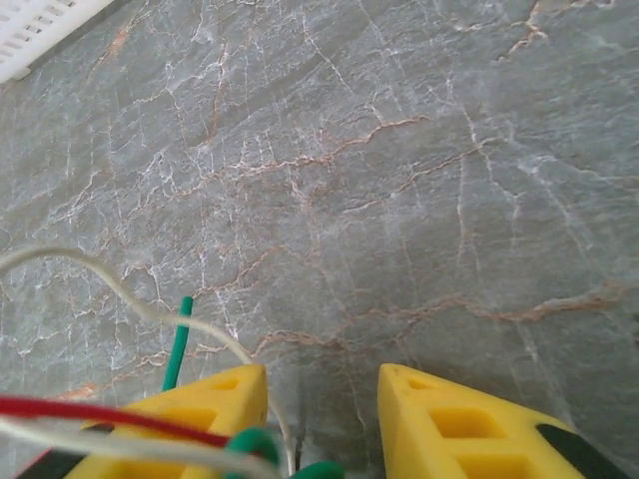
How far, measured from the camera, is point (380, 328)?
0.326ft

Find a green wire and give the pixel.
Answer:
(178, 339)

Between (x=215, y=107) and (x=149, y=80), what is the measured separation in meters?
0.051

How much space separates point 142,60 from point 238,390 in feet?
0.555

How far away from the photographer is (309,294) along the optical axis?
0.368 feet

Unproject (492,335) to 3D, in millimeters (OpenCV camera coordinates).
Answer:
(38, 22, 86)

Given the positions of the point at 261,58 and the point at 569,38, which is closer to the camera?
the point at 569,38

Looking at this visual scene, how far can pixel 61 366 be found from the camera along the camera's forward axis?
16.7cm

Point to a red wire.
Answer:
(100, 411)

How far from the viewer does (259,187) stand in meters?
0.130

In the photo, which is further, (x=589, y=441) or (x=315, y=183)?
(x=315, y=183)

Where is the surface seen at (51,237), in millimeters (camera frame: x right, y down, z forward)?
(-136, 0, 193)

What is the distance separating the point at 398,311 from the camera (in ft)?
0.322

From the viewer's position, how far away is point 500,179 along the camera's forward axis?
92mm

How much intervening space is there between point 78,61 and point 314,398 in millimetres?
224

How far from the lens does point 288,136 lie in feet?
0.418

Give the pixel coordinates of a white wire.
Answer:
(100, 271)

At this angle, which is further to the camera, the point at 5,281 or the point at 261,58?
the point at 5,281

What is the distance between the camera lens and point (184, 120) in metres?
0.157

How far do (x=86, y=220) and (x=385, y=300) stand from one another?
0.151 meters
